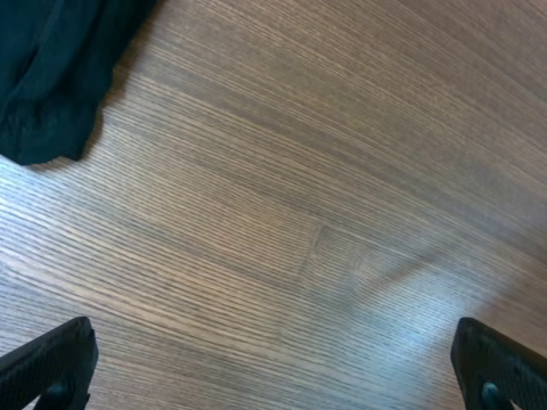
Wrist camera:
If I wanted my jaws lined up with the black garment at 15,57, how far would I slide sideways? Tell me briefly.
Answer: About 11.8 cm to the left, I think.
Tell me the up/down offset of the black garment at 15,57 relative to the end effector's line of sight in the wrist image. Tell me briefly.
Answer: Moving 6.0 cm up aligns it.
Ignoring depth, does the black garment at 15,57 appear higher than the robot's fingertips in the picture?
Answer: Yes.
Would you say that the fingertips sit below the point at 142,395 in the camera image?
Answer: No.
